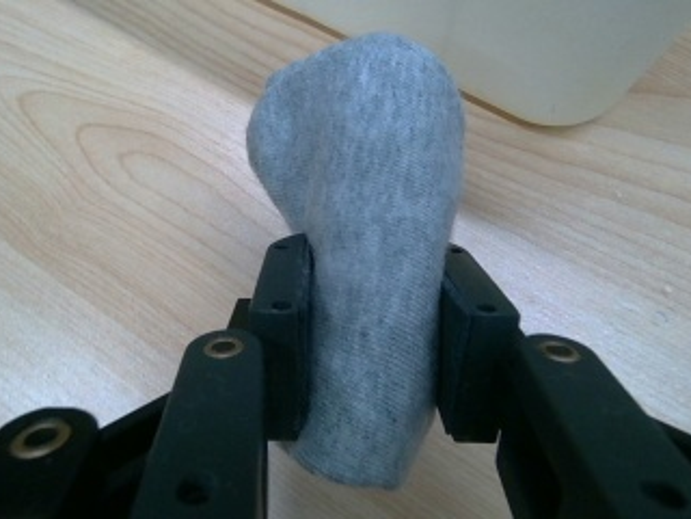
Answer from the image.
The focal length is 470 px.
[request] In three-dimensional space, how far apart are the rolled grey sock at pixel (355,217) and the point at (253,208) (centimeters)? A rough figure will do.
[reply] 8 cm
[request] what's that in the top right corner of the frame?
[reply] pale off-white item with a rounded corner, partly visible
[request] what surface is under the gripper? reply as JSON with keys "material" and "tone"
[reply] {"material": "wood or wood-look", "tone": "light"}
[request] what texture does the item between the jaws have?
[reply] fine, speckled knit
